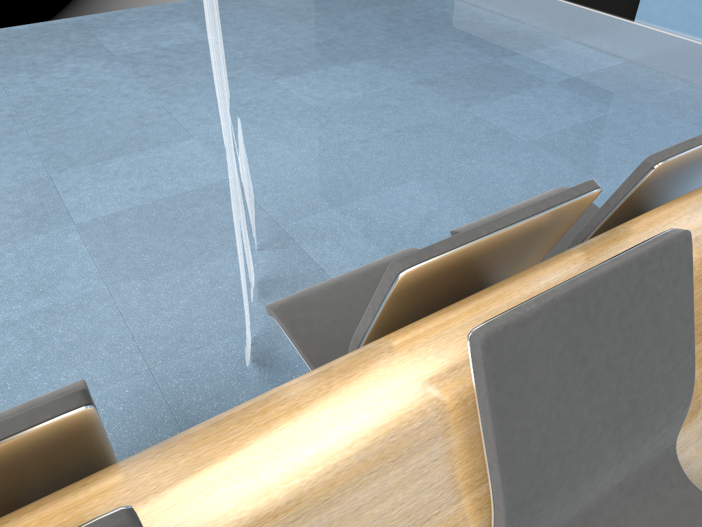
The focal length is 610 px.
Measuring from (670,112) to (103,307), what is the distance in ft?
10.7

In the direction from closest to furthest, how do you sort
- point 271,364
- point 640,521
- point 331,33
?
1. point 640,521
2. point 271,364
3. point 331,33

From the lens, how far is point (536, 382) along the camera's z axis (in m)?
0.91

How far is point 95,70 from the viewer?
158 inches

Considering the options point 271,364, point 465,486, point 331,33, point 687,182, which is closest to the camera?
point 465,486

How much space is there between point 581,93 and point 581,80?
0.22 m

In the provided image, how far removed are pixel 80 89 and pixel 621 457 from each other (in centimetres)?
373

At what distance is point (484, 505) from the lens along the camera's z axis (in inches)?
40.0

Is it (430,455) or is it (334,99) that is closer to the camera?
(430,455)

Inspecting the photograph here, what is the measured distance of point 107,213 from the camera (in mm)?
2685

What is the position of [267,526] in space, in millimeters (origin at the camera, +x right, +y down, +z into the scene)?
(-110, 343, 794)

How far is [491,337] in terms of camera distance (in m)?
0.85

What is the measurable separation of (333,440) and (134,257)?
1817 millimetres

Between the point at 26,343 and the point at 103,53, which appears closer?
the point at 26,343

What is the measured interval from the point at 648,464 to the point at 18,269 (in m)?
2.25

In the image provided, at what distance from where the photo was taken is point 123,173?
9.71 feet

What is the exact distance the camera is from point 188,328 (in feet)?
6.95

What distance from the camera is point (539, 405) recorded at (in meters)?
0.92

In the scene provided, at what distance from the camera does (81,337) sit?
208cm

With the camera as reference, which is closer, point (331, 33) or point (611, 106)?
point (611, 106)

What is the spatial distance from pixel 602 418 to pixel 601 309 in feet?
0.64

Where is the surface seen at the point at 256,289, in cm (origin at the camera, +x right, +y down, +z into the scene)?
(-35, 10, 228)

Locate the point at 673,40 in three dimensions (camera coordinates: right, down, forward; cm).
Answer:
(208, -144, 392)
